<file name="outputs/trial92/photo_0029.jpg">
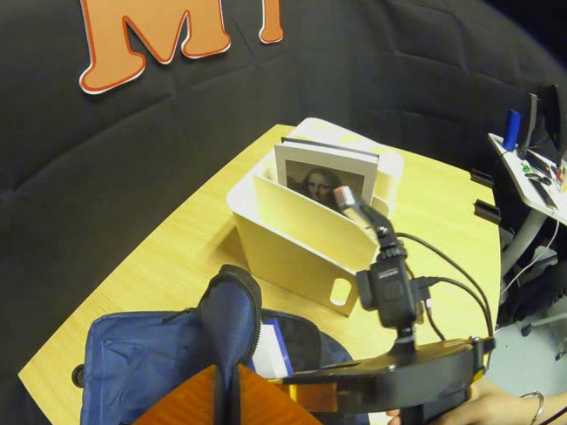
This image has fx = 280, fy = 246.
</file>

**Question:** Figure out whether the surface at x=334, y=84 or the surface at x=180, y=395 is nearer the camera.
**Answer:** The surface at x=180, y=395.

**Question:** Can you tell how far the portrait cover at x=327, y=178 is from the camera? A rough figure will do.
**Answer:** About 445 millimeters.

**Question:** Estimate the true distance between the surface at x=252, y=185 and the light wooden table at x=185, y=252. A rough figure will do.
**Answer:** About 238 millimeters.

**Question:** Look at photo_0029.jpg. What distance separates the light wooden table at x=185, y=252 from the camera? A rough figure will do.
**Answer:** About 568 millimeters.

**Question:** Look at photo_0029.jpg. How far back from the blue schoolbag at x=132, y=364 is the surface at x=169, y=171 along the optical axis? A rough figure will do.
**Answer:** About 288 millimeters.

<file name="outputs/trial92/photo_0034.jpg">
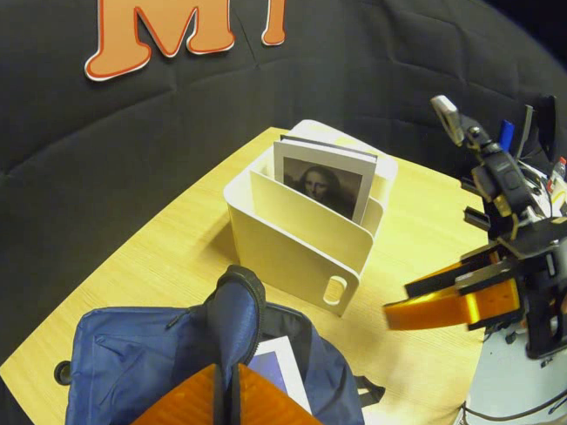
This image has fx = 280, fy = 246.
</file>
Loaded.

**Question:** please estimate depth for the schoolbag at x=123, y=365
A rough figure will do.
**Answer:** About 266 millimeters.

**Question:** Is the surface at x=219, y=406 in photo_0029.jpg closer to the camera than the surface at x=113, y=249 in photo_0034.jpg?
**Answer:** Yes.

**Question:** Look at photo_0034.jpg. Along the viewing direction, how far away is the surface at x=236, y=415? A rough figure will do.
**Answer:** About 77 millimeters.

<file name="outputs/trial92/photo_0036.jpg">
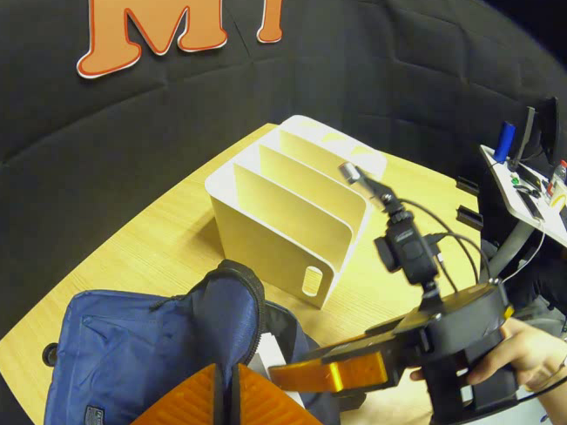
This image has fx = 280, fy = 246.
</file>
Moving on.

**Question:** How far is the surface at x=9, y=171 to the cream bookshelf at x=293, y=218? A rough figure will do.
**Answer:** About 473 millimeters.

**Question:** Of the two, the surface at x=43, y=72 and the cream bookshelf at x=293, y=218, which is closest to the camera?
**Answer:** The surface at x=43, y=72.

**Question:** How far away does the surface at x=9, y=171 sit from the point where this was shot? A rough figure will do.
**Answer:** About 256 millimeters.

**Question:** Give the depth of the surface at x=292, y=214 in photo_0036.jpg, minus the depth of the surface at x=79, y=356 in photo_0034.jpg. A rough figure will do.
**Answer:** 232 millimeters.

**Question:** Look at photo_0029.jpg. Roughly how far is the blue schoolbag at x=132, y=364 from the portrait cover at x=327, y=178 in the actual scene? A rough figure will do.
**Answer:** About 434 millimeters.

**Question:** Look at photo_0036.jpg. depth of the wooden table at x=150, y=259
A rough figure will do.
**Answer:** About 517 millimeters.

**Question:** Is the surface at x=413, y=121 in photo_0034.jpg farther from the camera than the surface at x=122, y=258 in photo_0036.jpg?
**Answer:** Yes.

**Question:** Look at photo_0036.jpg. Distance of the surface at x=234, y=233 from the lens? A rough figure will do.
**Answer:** About 449 millimeters.

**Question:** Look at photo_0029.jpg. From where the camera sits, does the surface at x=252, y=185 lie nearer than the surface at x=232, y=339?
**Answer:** No.

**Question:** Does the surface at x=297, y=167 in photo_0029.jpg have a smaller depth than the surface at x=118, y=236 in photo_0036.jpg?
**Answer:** Yes.

